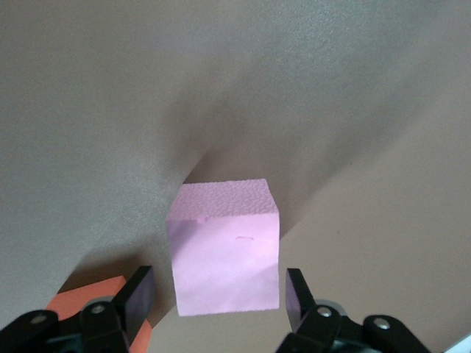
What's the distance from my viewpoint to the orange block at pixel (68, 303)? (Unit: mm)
208 mm
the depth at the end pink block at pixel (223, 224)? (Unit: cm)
14.9 cm
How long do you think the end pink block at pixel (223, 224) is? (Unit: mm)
81 mm
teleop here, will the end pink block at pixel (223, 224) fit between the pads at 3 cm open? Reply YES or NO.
NO
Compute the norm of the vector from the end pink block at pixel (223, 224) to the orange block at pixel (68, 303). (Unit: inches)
5.8 in
